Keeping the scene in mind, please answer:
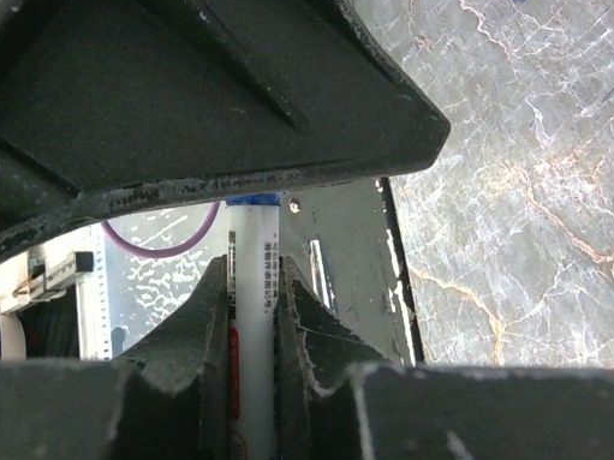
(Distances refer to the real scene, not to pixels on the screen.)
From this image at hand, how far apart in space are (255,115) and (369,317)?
273mm

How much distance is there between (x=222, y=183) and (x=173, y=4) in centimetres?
2.9

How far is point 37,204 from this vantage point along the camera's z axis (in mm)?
67

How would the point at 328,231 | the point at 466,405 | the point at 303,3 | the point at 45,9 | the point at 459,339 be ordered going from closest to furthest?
the point at 466,405 < the point at 45,9 < the point at 303,3 < the point at 459,339 < the point at 328,231

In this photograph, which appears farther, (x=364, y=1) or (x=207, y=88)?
(x=364, y=1)

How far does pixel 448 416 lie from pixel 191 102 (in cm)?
6.7

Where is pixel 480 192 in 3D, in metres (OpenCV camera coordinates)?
(0.093, -0.021, 0.291)

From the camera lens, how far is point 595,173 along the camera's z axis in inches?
9.82

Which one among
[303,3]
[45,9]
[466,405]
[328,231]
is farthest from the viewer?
[328,231]

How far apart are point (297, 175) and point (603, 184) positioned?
0.204 m

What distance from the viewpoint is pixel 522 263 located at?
27.4cm

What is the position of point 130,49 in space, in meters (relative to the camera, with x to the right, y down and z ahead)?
(-0.028, -0.028, 0.078)

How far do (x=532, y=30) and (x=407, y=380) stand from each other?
28.1 centimetres

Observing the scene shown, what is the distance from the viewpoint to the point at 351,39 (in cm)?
10.0

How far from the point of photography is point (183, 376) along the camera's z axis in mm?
67

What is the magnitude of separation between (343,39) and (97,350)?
2.245ft

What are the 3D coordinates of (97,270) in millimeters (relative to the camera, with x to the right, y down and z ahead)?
(-286, 56, 690)

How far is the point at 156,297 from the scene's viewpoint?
0.562m

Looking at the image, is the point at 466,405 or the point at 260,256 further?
the point at 260,256

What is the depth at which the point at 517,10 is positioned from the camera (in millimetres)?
275

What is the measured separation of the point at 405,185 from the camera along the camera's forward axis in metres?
0.326

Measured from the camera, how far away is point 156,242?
56.1cm

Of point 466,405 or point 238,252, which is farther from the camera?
point 238,252
